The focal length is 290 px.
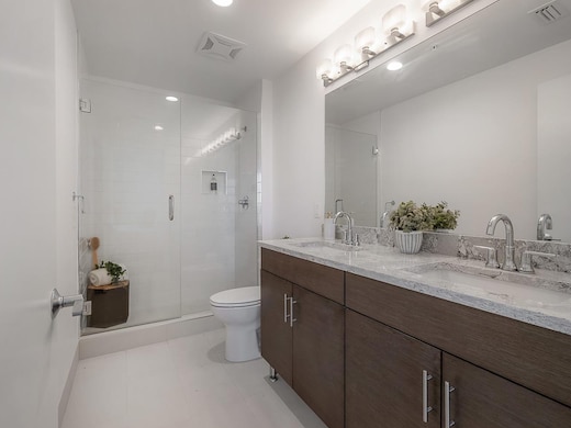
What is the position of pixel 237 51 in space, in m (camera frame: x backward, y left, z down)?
(-2.41, 0.39, -1.33)

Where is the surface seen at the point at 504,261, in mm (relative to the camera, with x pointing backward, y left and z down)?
(-1178, -918, 200)

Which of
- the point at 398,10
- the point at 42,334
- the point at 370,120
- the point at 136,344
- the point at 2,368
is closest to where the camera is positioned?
the point at 2,368

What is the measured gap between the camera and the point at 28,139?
529mm

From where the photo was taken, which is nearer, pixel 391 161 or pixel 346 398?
pixel 346 398

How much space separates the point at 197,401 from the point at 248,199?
190cm

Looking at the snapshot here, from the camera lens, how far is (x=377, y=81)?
73.1 inches

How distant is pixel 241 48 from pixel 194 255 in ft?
6.66

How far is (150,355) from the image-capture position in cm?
234

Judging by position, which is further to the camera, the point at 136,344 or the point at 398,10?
the point at 136,344

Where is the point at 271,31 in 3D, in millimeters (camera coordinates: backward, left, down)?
(-2150, 95, -1338)

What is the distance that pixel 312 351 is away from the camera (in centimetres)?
146

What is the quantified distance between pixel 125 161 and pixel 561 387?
3.23 metres

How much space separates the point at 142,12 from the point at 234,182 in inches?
67.1

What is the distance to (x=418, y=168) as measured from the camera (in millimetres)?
1620

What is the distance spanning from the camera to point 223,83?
3031 millimetres

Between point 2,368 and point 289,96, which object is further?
point 289,96

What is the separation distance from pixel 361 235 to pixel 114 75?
2.75 m

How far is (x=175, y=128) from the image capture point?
120 inches

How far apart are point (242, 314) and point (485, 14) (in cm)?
219

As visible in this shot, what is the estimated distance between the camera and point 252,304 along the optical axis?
2134mm

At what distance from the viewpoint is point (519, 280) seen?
105 cm

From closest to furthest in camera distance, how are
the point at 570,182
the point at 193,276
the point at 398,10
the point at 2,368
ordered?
the point at 2,368
the point at 570,182
the point at 398,10
the point at 193,276
